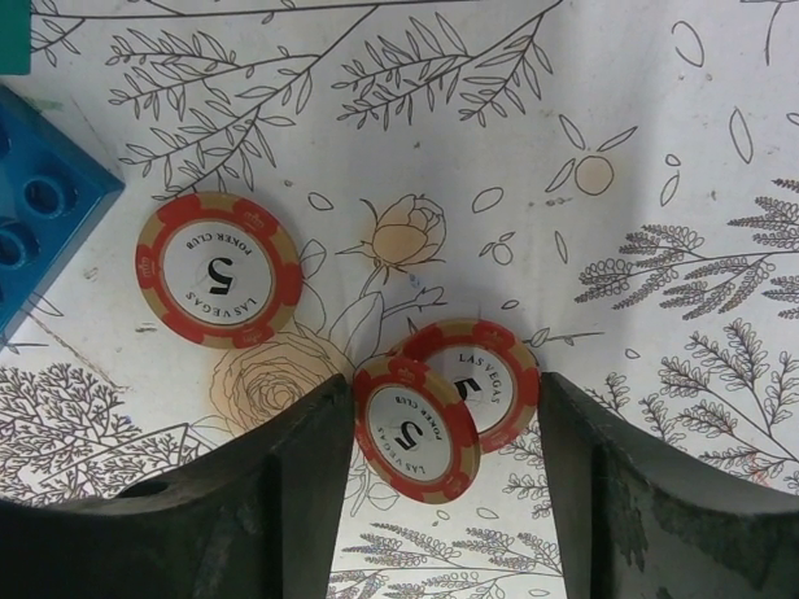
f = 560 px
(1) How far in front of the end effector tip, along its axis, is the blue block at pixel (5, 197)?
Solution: about 0.016 meters
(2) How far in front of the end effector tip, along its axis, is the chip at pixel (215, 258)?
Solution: about 0.016 meters
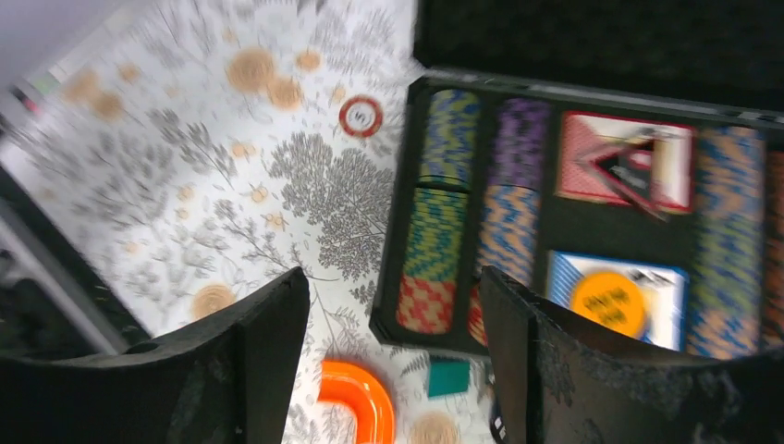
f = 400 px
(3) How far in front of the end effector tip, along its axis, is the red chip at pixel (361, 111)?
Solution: about 0.232 meters
